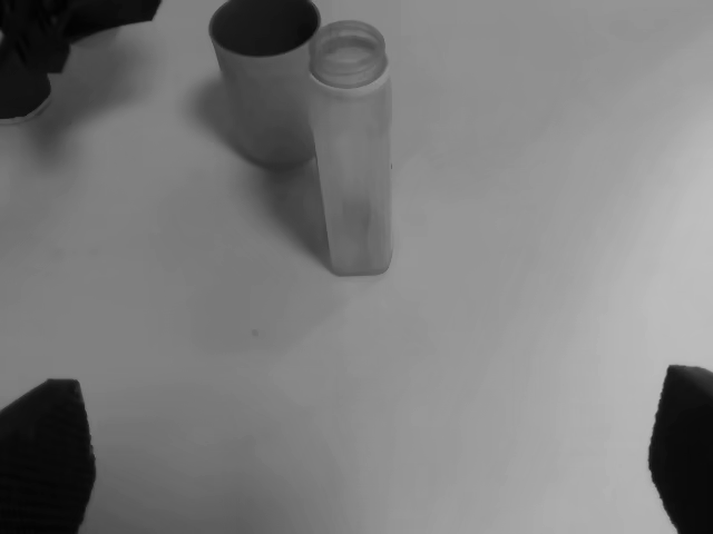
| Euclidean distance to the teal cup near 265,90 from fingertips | 33.2 centimeters |
